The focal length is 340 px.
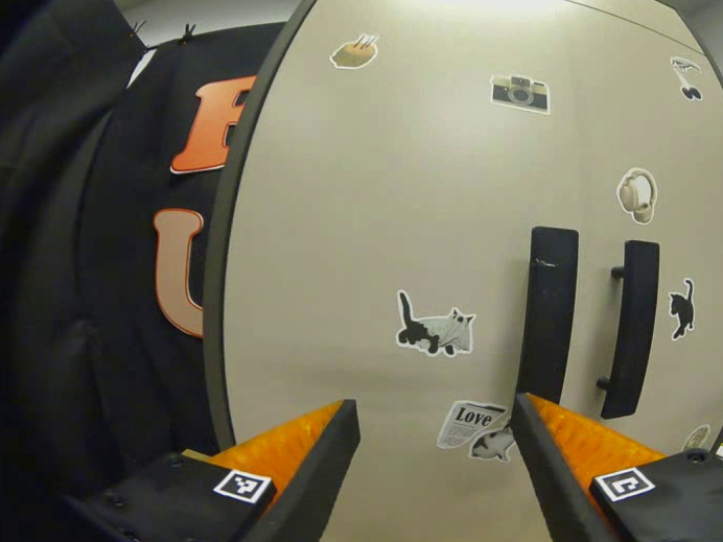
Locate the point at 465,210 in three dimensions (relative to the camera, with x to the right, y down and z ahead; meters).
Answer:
(0.071, -0.047, 0.219)

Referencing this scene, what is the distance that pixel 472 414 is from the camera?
216 mm

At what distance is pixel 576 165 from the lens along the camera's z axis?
8.15 inches

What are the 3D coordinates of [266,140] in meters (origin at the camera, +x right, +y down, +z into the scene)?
(-0.079, -0.113, 0.239)

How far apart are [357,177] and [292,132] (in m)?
0.071

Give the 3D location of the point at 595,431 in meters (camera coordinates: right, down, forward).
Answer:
(0.082, 0.072, 0.089)

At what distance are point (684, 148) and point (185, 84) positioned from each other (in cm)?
112.1

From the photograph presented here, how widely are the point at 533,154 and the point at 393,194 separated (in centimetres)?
11.3

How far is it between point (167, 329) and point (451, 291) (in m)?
0.789

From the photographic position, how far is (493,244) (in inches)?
8.49

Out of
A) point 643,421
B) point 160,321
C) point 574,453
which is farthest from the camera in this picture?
point 160,321

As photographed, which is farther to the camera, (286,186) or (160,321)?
(160,321)

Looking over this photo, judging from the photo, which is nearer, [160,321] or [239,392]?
[239,392]

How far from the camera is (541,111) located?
211mm

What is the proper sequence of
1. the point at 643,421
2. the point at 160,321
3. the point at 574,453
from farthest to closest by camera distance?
the point at 160,321, the point at 643,421, the point at 574,453

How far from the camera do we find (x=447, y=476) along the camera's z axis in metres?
0.218

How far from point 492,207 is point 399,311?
10.5cm

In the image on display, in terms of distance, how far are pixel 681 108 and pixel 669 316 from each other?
0.840 ft

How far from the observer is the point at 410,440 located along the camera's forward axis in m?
0.222

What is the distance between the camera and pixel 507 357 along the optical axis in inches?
8.40

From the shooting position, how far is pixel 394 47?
230mm

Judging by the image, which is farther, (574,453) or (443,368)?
(443,368)

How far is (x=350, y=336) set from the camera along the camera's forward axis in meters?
0.227
